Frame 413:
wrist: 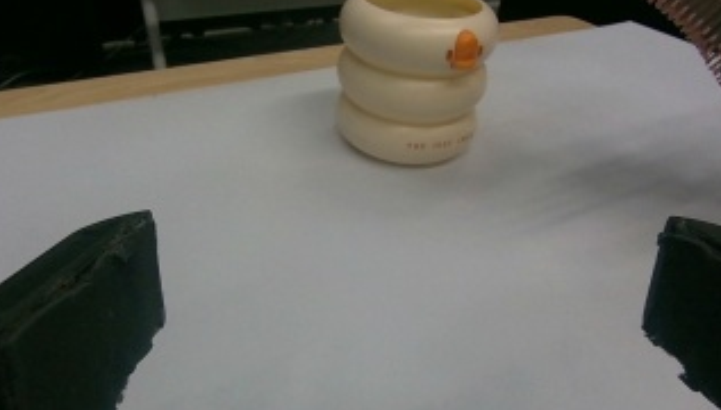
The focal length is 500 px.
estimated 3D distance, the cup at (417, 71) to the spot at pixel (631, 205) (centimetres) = 16.8
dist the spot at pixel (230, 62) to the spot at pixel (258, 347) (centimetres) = 37.0
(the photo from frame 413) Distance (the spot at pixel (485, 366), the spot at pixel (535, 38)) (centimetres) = 46.6
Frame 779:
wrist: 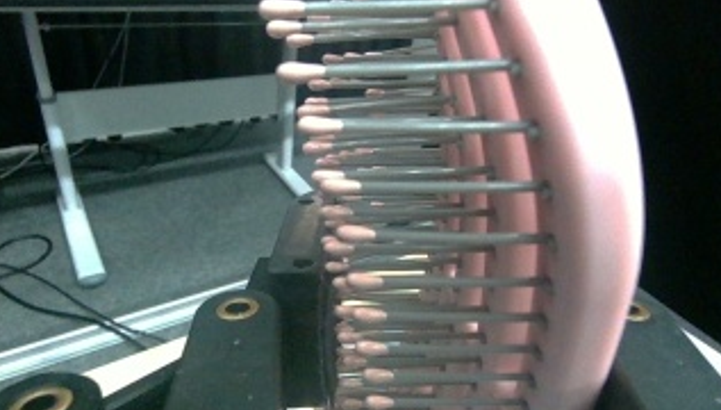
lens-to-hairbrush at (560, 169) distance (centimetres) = 5.6
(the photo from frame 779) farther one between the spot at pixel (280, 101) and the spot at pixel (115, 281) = spot at pixel (280, 101)
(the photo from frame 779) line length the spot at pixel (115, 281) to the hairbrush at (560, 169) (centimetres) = 148.1
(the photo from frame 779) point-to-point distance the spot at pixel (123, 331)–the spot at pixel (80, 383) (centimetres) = 130.1
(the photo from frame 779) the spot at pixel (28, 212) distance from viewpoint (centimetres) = 154.2
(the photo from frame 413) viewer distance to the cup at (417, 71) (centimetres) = 29.7
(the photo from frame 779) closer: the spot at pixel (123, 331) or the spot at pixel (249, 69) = spot at pixel (123, 331)
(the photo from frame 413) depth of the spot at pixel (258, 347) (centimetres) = 22.0
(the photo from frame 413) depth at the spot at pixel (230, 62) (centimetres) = 51.1
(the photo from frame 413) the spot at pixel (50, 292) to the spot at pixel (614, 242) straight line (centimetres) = 30.1
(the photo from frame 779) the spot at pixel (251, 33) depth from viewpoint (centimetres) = 174.2
